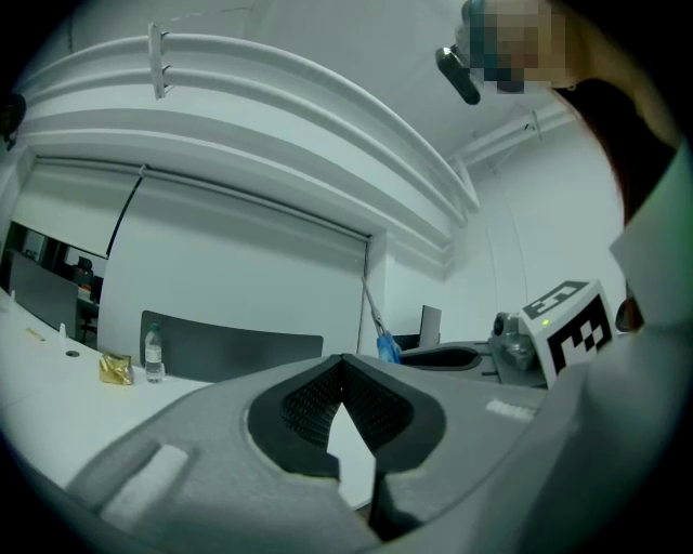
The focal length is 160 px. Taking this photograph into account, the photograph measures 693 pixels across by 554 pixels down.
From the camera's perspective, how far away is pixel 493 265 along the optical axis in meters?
1.402

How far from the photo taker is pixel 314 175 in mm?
1004

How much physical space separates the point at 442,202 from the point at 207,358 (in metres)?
1.795

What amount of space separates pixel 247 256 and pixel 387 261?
37.74 inches

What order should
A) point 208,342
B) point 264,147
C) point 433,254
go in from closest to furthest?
1. point 208,342
2. point 264,147
3. point 433,254

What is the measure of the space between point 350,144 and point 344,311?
1304 millimetres

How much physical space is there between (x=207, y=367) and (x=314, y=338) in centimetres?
49.7

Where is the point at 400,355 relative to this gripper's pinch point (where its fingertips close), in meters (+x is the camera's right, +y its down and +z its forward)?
(0.053, 0.035, 0.053)

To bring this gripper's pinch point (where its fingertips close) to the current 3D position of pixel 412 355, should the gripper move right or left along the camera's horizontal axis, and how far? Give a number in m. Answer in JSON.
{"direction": "right", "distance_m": 0.066}

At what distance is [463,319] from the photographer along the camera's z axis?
151.7cm

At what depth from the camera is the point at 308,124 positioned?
89.9cm

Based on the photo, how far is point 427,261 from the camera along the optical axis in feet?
5.276

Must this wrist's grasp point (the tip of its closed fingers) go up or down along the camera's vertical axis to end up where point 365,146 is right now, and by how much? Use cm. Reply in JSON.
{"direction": "up", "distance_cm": 79.7}

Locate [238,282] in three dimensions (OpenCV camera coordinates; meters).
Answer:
(-0.612, 0.046, 0.854)

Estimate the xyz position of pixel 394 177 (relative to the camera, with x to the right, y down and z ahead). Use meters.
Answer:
(0.455, -0.876, 1.309)

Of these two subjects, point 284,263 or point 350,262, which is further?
point 350,262

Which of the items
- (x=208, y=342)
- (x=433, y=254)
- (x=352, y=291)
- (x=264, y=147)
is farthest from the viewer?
(x=433, y=254)

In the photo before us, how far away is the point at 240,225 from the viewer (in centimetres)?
89.8

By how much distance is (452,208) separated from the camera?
1.235 metres

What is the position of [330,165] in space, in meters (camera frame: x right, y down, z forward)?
(-0.088, -0.735, 0.966)

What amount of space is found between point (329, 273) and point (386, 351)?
1034 mm

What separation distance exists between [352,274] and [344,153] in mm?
925

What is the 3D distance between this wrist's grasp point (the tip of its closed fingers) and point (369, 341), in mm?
1121

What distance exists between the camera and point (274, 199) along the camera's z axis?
100.8 cm

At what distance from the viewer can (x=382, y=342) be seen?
162 mm

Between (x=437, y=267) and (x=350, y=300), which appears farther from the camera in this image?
(x=437, y=267)
